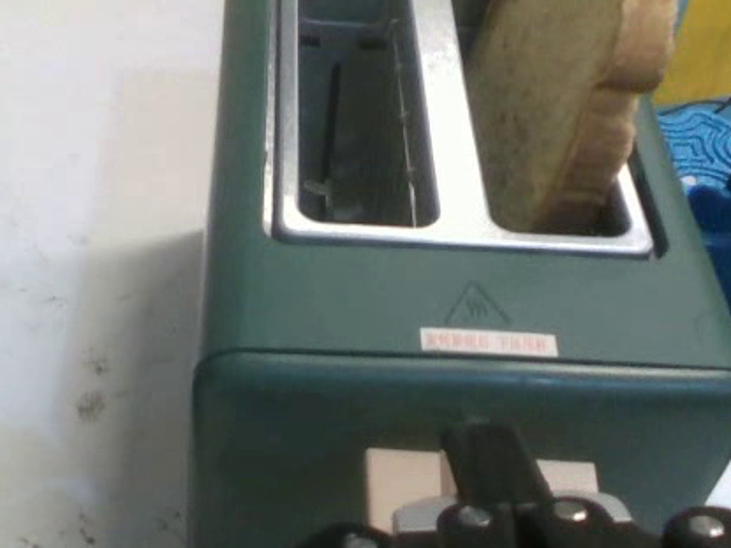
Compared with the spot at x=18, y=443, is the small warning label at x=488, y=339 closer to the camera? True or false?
true

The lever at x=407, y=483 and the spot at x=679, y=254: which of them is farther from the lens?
the spot at x=679, y=254

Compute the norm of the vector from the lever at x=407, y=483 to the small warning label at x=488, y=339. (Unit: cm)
3.6 cm

